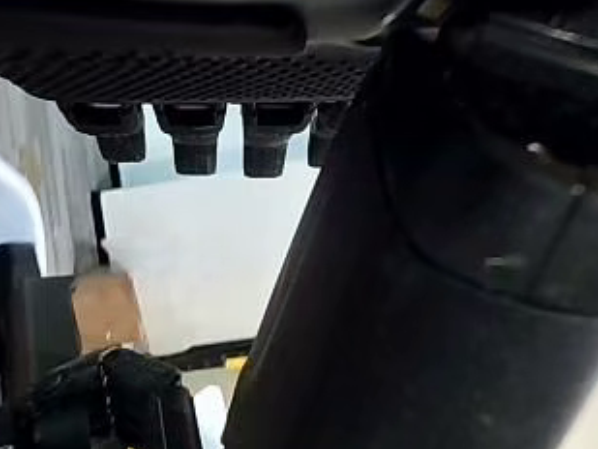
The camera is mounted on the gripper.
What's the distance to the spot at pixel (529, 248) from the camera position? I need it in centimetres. About 6.3 cm.
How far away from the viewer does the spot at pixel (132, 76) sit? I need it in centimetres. About 7.6 cm.
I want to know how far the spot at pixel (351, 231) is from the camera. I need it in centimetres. About 6.8 cm.
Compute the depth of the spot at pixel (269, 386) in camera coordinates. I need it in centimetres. About 8.1 cm.
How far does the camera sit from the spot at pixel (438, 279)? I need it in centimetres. About 6.5 cm.
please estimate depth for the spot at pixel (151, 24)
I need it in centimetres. About 5.9 cm.
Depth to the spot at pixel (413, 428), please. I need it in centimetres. About 7.4 cm.
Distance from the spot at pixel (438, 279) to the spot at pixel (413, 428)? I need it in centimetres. About 2.1 cm.
